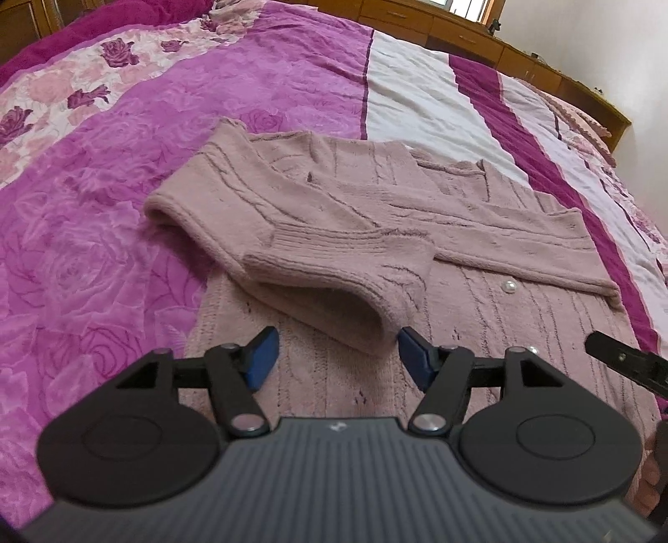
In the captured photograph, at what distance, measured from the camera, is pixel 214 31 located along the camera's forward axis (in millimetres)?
827

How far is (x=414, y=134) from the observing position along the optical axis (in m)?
0.451

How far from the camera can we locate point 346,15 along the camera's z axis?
1.720 meters

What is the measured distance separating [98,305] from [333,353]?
157 mm

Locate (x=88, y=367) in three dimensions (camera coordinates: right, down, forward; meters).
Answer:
(-0.145, 0.064, 0.127)

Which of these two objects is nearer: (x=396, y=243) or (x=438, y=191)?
(x=396, y=243)

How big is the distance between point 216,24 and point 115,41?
1.762 ft

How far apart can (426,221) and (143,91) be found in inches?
19.41

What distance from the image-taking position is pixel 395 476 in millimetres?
45

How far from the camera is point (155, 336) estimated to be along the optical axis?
0.158 meters

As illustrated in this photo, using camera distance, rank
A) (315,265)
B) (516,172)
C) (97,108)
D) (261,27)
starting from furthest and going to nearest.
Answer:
(261,27), (516,172), (97,108), (315,265)

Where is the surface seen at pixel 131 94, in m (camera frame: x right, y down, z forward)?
(-0.348, -0.271, 0.381)

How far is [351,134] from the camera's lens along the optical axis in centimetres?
39.8

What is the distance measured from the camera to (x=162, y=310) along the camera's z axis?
6.55 inches

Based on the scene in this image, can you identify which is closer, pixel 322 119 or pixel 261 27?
pixel 322 119

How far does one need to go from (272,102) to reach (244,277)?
0.347 metres

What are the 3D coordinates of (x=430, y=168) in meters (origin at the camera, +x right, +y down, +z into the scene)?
(0.119, -0.115, 0.381)

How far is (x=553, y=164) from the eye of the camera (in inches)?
22.38

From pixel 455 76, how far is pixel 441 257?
853 mm

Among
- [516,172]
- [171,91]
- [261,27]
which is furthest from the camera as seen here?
[261,27]

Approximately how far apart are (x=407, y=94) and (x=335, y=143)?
34.0cm

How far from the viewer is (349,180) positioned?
1.033 feet

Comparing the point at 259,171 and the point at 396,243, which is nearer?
the point at 396,243
